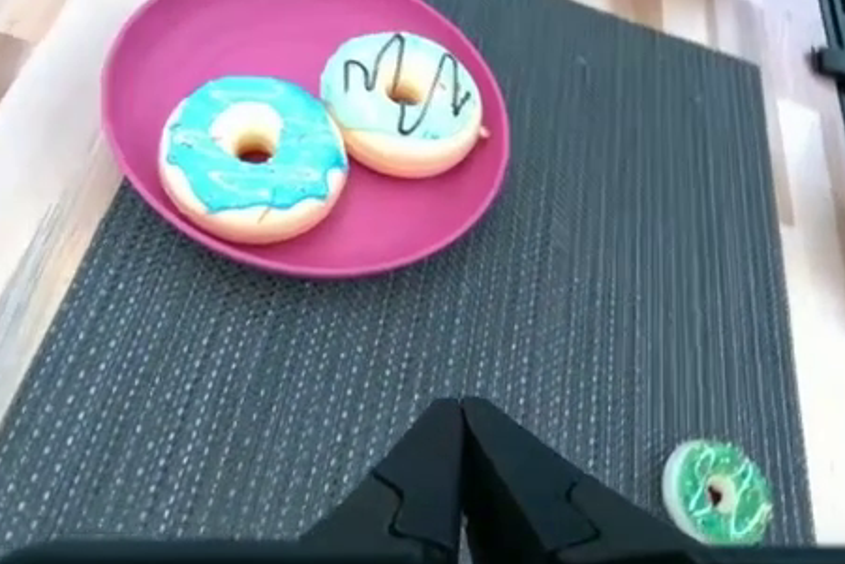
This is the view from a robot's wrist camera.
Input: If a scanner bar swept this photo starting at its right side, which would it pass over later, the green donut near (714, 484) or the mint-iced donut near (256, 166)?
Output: the mint-iced donut
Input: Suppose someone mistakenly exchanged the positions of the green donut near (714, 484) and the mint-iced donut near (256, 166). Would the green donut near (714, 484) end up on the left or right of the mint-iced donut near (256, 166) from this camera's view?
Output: left
